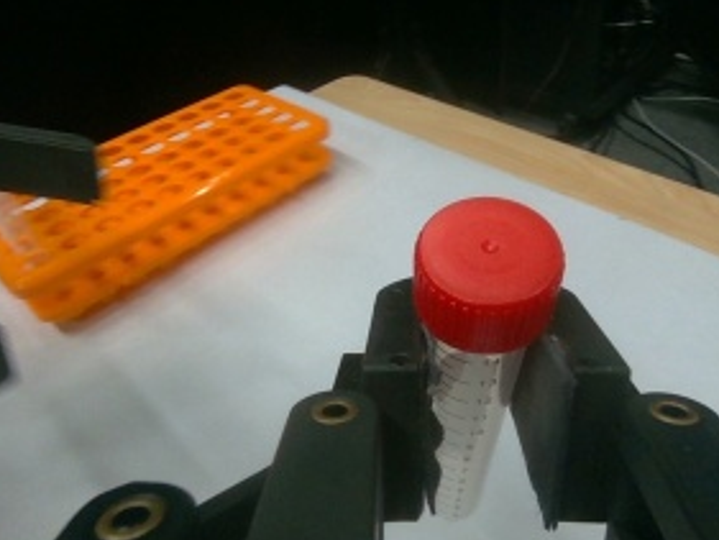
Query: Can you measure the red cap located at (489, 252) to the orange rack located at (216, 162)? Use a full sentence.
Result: The red cap located at (489, 252) and the orange rack located at (216, 162) are 36.5cm apart.
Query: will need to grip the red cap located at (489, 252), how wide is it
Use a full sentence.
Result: A gripper closing on the red cap located at (489, 252) needs an opening of about 2.0cm.
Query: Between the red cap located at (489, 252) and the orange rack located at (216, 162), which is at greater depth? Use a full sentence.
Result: Of the red cap located at (489, 252) and the orange rack located at (216, 162), the more distant from the viewpoint is the orange rack.
